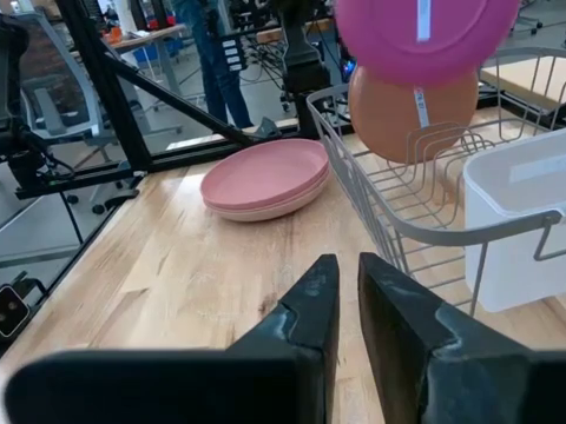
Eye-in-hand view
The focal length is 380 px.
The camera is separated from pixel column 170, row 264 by 496 mm.
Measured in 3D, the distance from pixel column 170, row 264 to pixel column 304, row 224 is 179 mm.
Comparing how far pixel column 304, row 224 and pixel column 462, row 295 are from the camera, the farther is pixel column 304, row 224.
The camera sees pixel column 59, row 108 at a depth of 2359 mm.
